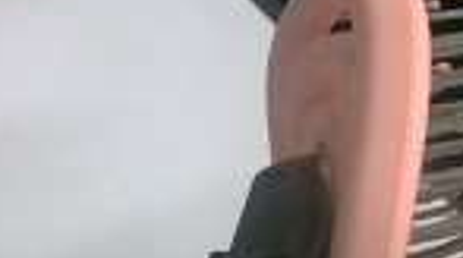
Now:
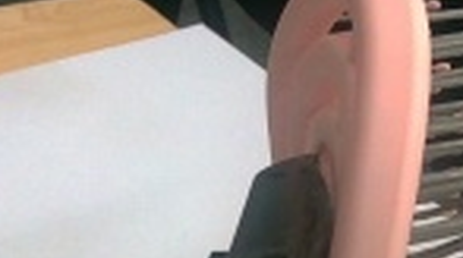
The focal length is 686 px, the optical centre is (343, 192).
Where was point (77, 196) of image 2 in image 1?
[23, 115]
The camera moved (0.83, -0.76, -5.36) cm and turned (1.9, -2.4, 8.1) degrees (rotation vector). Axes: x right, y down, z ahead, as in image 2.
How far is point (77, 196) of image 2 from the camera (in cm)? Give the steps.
Match in image 1: (23, 115)
Lens distortion: small
With the camera's turn undone = (23, 115) rotated by (-1.9, 2.4, -8.1) degrees = (52, 182)
Parallax in x = 52 − 77 = -25 px
Pixels from centre = 52 − 343 = -291 px
Depth = (focal length × move right − pixels from centre × move ahead) / parallax = (686 × 0.83 − (-291) × (-5.36)) / (-25) = (569.38 − 1559.76) / (-25) = -990.38 / (-25) = 39.6 cm
